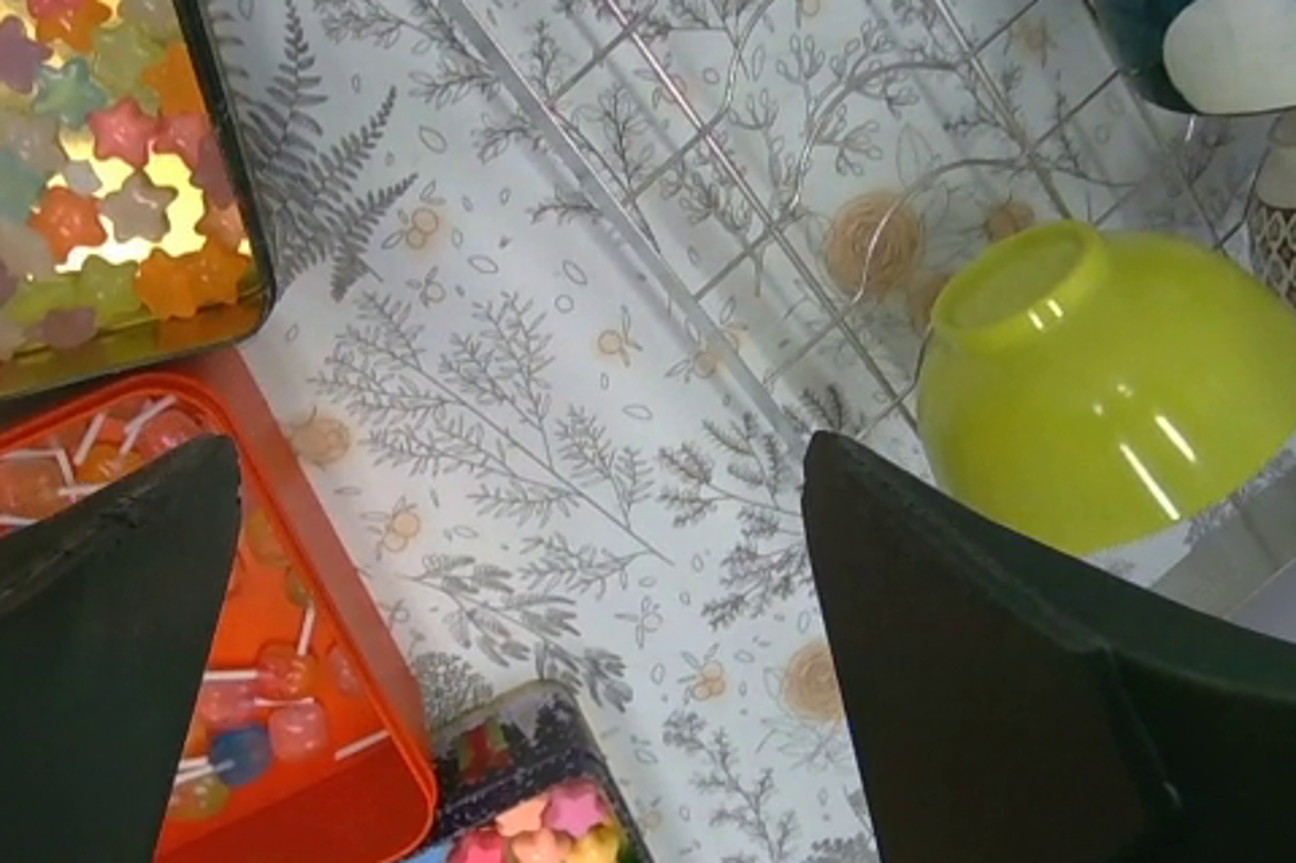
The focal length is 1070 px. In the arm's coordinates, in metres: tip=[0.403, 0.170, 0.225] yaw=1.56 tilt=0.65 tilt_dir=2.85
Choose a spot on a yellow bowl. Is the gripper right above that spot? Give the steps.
Yellow bowl: pixel (1116, 377)
Spot straight below the gripper: (397, 223)
Gap right in the image: about 0.179 m
Gap up in the image: about -0.029 m
Image right, in the arm's axes = (cos(yaw), sin(yaw)) = (cos(1.56), sin(1.56)) = (0.011, 1.000)
Image up, in the arm's axes = (-sin(yaw), cos(yaw)) = (-1.000, 0.011)
Move = gap right * image right + gap up * image up = 0.179 * (0.011, 1.000) + (-0.029) * (-1.000, 0.011) = (0.031, 0.179) m
Goal = tip + move = (0.403, 0.170) + (0.031, 0.179) = (0.434, 0.349) m
Length of the move = sqrt(0.031^2 + 0.179^2) = 0.182 m
Lined up (within 0.02 m)? 0.182 >= 0.02, so no
